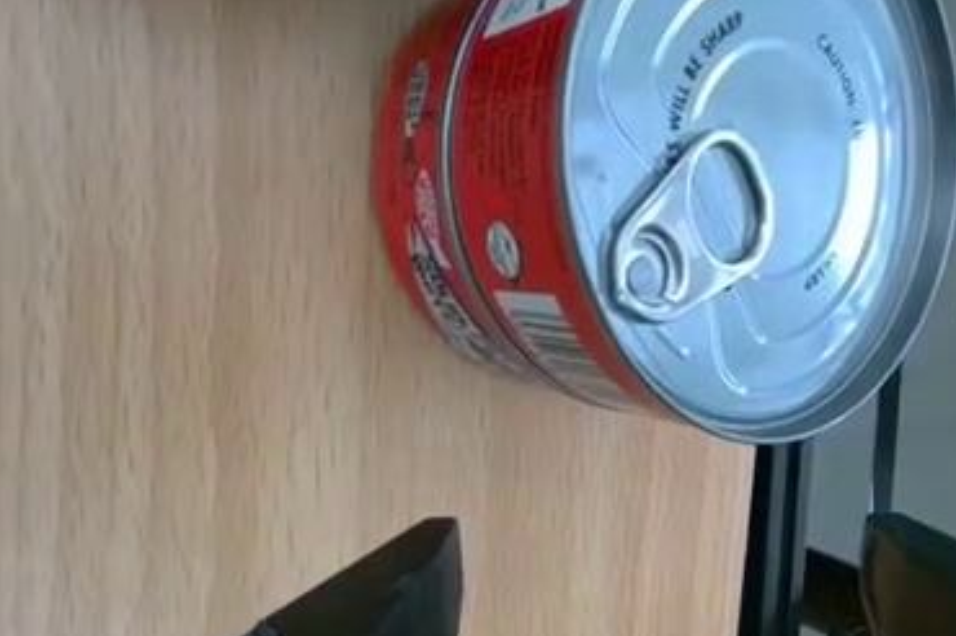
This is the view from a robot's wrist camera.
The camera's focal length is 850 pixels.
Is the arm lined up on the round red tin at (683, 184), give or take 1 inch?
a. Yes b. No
b. No

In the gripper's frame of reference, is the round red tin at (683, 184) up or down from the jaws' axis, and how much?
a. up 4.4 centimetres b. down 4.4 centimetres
a. up 4.4 centimetres

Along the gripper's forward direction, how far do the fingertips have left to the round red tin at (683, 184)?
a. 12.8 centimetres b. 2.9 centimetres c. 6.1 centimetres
b. 2.9 centimetres

